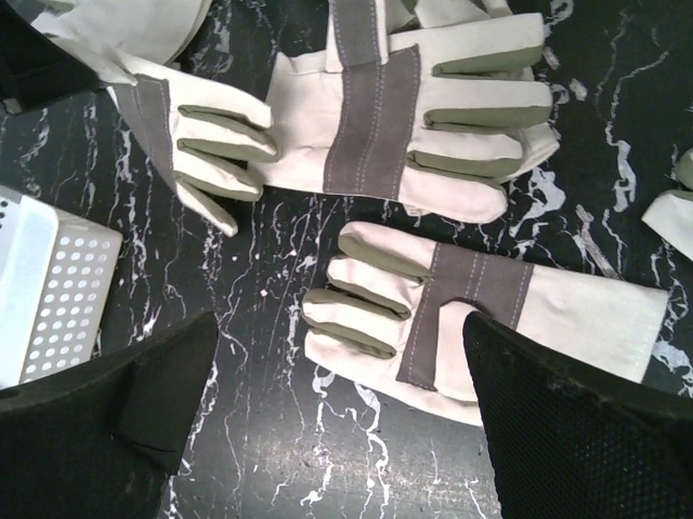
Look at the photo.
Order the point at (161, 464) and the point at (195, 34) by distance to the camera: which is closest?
The point at (161, 464).

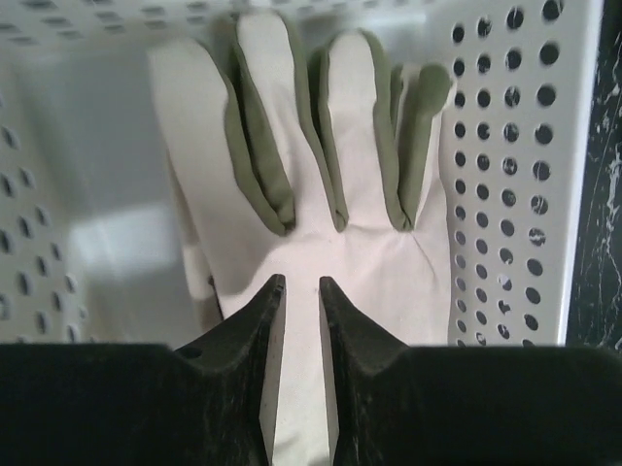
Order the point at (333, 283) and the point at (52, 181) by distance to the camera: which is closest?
The point at (333, 283).

